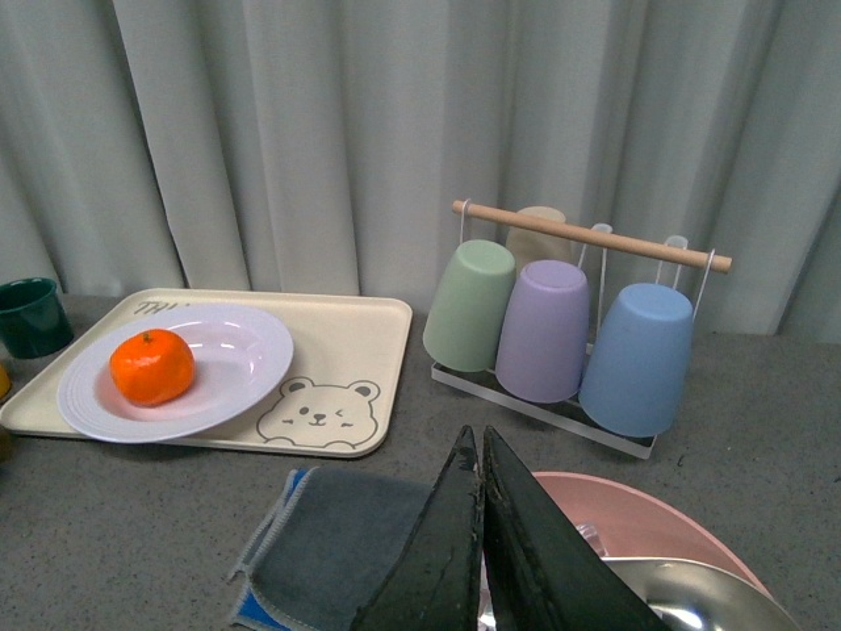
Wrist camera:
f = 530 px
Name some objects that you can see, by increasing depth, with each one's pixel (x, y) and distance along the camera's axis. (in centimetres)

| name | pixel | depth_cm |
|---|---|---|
| silver metal bowl | [687, 596] | 25.6 |
| pink bowl | [630, 522] | 31.5 |
| dark gray cloth | [334, 535] | 38.6 |
| blue cup | [634, 379] | 39.2 |
| purple cup | [540, 358] | 43.0 |
| green cup | [461, 331] | 47.0 |
| cup drying rack | [568, 414] | 49.1 |
| orange persimmon | [154, 366] | 49.9 |
| beige cup | [527, 246] | 52.7 |
| beige bear tray | [335, 397] | 54.0 |
| green cup | [33, 321] | 59.3 |
| white plate | [242, 352] | 60.2 |

